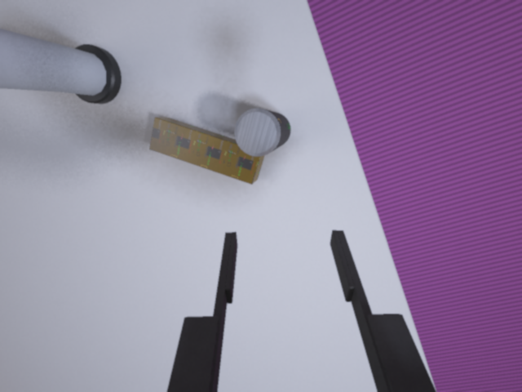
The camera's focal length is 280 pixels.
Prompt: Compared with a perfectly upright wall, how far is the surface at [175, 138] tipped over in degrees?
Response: 90°

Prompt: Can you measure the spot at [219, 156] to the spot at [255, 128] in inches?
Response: 5.0 inches

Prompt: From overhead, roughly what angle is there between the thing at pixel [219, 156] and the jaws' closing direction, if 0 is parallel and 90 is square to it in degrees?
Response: 18°

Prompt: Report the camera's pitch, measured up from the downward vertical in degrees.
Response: 18°

